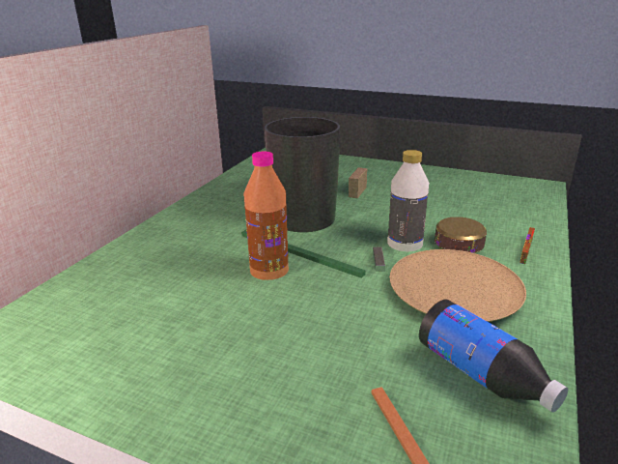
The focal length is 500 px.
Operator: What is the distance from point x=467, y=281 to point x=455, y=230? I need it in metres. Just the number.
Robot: 0.116
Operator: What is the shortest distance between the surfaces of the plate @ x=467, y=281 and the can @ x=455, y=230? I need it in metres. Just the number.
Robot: 0.009
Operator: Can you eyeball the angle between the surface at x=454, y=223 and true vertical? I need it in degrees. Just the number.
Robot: 90
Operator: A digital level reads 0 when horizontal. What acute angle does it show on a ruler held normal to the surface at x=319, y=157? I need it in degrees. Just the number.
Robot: 1
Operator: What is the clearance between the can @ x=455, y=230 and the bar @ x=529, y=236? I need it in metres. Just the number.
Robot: 0.061
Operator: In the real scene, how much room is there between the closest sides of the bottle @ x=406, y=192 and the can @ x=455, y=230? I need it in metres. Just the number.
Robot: 0.021
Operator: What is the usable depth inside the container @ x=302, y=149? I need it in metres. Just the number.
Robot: 0.180
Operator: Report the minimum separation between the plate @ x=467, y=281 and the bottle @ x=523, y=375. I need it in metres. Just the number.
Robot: 0.012
